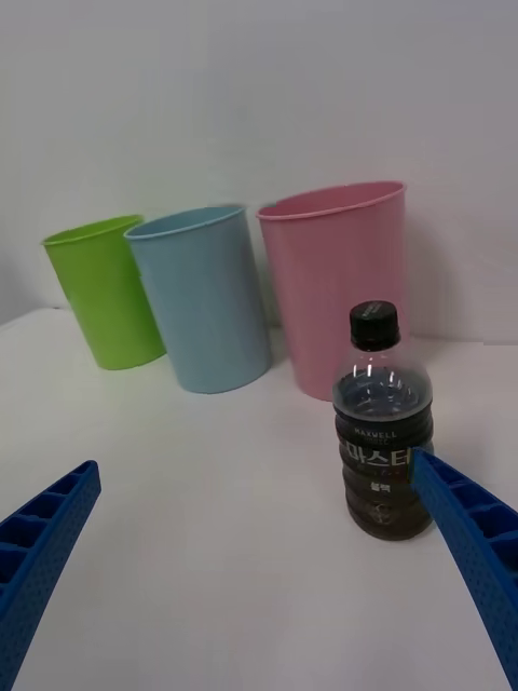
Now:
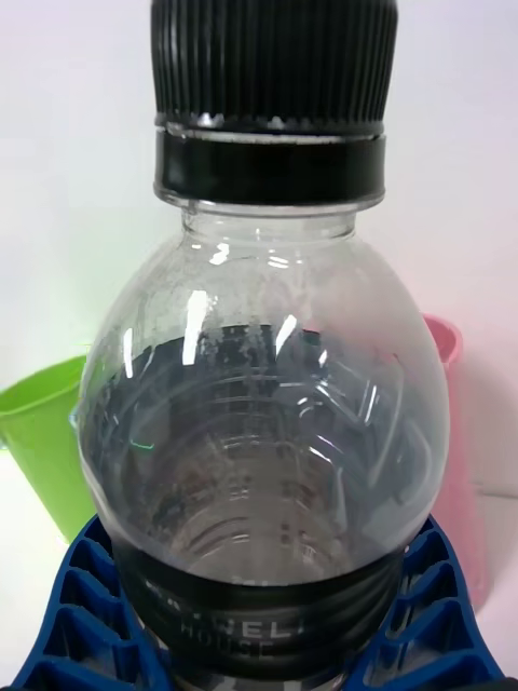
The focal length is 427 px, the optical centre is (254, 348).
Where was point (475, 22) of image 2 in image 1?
out of view
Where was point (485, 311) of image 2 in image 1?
[434, 184]
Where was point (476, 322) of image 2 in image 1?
[427, 192]
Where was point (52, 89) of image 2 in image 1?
out of view
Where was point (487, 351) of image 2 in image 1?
[432, 216]
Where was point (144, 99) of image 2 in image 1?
out of view
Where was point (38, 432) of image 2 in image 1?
[84, 259]
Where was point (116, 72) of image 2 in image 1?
out of view
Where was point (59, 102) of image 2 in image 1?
out of view
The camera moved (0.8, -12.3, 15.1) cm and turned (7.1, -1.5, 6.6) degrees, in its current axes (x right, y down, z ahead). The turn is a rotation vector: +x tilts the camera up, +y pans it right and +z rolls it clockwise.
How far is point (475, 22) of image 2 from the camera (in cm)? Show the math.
Match in image 1: out of view, so can't triangulate
Depth ≈ 28.4 cm
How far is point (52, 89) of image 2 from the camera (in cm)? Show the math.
Match in image 1: out of view, so can't triangulate
Depth ≈ 47.9 cm
